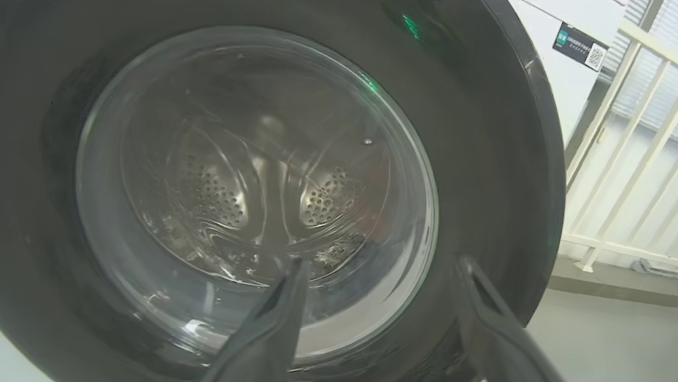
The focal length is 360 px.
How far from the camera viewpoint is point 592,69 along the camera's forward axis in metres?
0.352

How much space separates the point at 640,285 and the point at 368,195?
2034mm

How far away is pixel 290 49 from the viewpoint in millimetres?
306

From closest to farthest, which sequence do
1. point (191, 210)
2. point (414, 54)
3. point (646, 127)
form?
1. point (414, 54)
2. point (191, 210)
3. point (646, 127)

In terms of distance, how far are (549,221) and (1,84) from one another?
40.4 cm

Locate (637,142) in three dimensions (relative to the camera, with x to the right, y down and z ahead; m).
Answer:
(1.377, -0.238, 1.498)

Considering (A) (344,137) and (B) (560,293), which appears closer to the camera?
(A) (344,137)

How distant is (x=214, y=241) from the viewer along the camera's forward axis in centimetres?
39.6

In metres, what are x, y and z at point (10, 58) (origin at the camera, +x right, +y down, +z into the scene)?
(-0.214, -0.087, 0.258)

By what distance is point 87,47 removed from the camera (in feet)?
0.904

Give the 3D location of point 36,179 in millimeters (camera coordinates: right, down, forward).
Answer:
(-236, -9, 302)

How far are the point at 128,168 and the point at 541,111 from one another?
0.353 meters

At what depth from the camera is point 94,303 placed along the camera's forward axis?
1.110 feet

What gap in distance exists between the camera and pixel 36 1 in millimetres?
244

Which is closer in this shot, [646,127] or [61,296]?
[61,296]

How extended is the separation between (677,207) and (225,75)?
2.218 metres

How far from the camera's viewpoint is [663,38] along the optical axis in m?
1.290

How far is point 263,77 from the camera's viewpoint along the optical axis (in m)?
0.328

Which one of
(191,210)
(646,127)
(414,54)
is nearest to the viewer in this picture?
(414,54)

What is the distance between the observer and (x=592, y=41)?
1.123 feet

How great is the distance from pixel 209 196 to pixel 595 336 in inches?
59.28

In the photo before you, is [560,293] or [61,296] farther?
[560,293]

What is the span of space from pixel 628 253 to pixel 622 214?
0.227 m
